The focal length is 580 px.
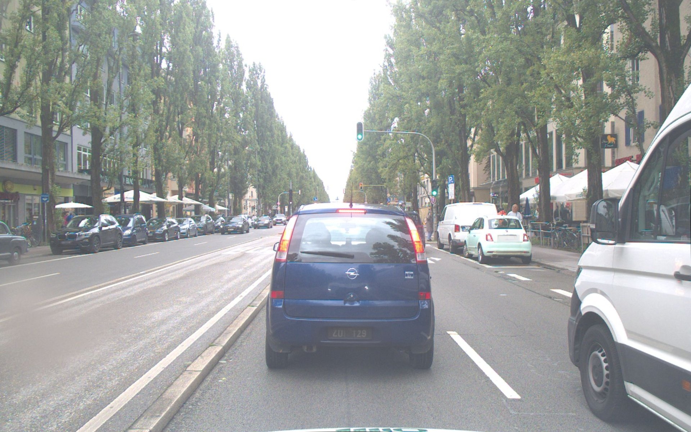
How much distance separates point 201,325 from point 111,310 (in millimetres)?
2072

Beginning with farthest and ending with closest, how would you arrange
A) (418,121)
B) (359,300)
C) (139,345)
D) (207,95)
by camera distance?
(207,95) → (418,121) → (139,345) → (359,300)

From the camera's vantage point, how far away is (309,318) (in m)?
5.32

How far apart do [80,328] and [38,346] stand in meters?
0.92

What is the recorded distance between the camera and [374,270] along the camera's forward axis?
5332 millimetres

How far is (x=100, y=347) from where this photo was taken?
20.2 feet

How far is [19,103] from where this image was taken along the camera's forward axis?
89.2ft

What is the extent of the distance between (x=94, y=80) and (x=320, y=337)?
131ft

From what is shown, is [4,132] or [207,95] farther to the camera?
[207,95]

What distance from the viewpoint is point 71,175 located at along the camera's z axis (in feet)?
142

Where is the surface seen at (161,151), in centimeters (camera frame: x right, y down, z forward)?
(-1738, -528, 5307)

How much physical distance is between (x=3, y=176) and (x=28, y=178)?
2.16 meters

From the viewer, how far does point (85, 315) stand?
8.07 m

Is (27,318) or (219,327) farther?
(27,318)

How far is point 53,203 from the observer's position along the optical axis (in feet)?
108

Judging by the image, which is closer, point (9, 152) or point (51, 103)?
point (51, 103)

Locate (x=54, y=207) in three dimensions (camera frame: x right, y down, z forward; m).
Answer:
(-16.81, -0.24, 32.89)

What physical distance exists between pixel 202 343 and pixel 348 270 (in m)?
2.23

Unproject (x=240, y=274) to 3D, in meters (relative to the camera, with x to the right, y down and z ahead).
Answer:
(-2.59, 1.38, 13.63)

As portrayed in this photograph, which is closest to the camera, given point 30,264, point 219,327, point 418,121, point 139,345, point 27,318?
point 139,345

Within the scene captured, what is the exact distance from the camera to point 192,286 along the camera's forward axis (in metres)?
11.4

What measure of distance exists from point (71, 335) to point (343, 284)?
11.6 feet

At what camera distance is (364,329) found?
523cm
